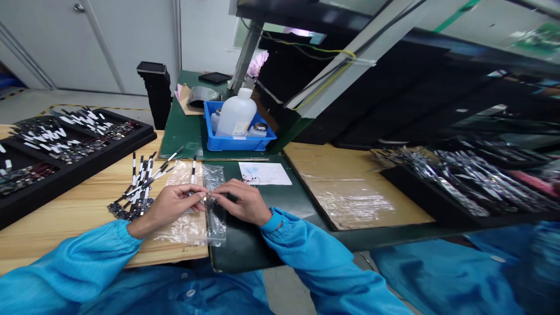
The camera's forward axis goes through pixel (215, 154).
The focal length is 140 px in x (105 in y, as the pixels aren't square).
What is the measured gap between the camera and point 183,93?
691 millimetres

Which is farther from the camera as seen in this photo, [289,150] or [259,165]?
[289,150]

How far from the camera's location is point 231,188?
0.269 meters

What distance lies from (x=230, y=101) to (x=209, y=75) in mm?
859

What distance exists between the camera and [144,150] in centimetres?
44.5

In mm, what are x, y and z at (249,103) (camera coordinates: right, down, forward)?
(86, -170, 349)

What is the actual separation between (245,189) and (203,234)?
0.154 m

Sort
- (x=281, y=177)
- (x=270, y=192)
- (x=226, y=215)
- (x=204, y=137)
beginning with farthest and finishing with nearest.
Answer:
(x=204, y=137) → (x=281, y=177) → (x=270, y=192) → (x=226, y=215)

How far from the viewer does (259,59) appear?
47.13 inches

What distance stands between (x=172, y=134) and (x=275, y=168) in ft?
1.252

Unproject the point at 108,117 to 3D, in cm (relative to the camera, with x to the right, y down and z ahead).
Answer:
(-34.8, -15.7, 45.1)

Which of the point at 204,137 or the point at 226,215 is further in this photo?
the point at 204,137

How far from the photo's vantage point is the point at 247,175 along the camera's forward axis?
41.5 centimetres

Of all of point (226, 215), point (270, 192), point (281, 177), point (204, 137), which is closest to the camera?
point (226, 215)

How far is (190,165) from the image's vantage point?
0.409 metres

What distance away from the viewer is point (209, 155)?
1.440ft

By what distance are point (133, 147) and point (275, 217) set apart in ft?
1.459

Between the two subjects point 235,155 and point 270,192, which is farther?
point 235,155

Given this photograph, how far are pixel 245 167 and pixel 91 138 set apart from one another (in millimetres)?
439

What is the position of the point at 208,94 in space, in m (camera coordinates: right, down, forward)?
(-0.035, -0.416, 0.733)

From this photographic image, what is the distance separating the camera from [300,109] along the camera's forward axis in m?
0.344

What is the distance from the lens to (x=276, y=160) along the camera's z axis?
1.595 ft

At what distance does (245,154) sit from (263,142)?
0.245 ft
